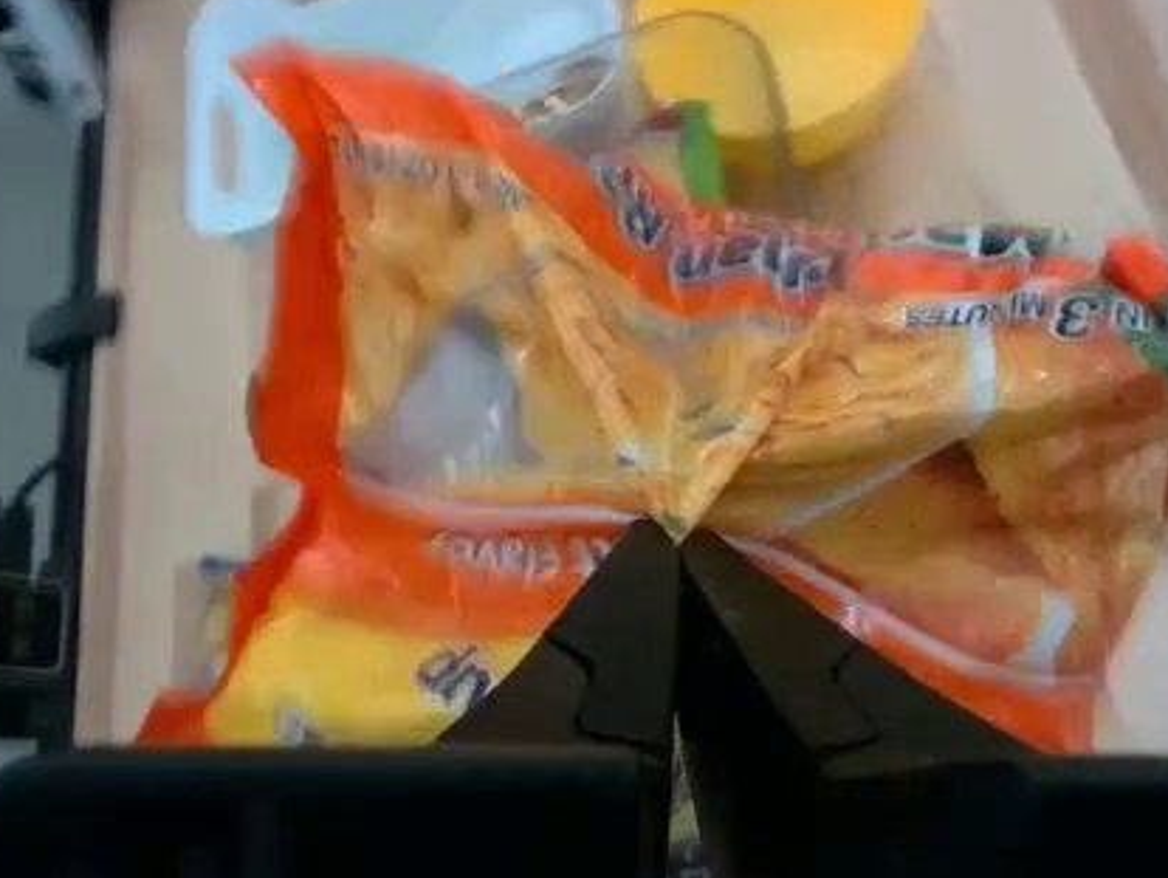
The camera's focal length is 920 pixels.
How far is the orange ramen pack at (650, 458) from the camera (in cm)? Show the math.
Actual span ≈ 13.3 cm
Edges: (254, 399), (1159, 534)
Apparent span = √((1159 - 254)² + (534 - 399)²) = 915 px
Depth = focal length · actual span / apparent span = 920 · 13.3 / 915 = 13.4 cm
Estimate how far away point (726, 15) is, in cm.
39.8
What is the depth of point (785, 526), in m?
0.122
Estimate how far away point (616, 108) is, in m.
0.350
